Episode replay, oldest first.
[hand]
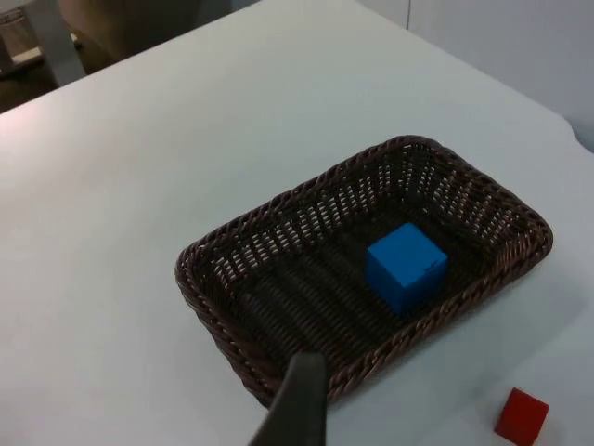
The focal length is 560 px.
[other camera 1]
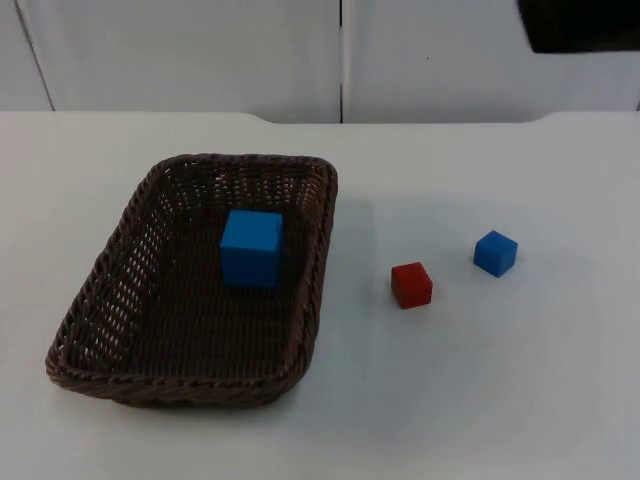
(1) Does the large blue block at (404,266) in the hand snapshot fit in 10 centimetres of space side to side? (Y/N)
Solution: Y
